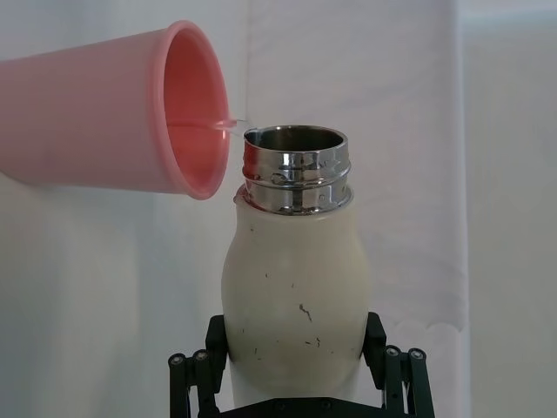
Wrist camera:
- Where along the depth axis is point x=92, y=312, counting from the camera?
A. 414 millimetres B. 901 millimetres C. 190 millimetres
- C. 190 millimetres
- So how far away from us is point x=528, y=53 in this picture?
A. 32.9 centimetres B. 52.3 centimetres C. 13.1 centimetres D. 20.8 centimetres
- B. 52.3 centimetres
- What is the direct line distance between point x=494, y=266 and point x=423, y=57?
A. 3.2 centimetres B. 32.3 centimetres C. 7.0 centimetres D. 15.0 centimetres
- B. 32.3 centimetres
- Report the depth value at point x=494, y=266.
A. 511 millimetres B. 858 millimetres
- A. 511 millimetres
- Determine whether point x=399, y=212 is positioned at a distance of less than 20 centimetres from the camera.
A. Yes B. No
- B. No
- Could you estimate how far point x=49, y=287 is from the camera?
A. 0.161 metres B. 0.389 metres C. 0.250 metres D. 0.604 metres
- A. 0.161 metres
